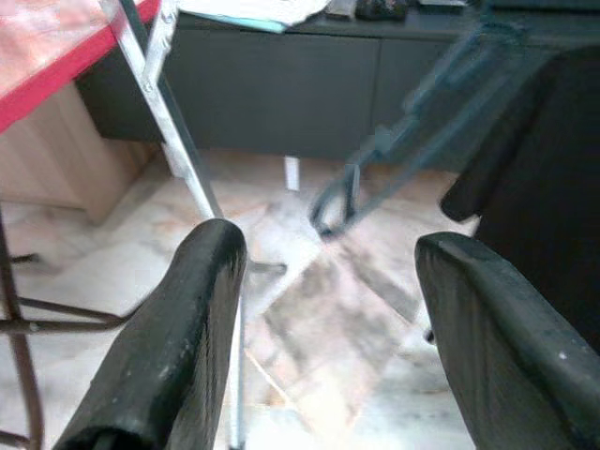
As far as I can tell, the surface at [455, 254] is 3.3 inches from the camera.
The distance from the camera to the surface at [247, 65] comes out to 32.9 inches.
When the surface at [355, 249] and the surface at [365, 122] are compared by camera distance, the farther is the surface at [355, 249].
